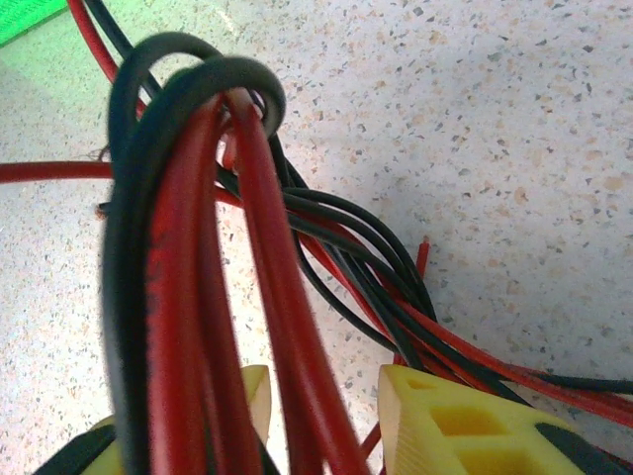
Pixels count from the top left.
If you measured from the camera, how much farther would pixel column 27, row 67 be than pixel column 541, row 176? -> 22.9 centimeters
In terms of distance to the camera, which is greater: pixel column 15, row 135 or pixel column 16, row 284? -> pixel column 15, row 135
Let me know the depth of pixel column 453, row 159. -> 13.6 centimeters
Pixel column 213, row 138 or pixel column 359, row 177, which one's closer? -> pixel column 213, row 138
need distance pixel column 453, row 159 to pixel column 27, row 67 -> 40.0 centimeters
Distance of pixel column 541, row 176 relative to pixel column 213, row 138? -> 10.5 centimeters
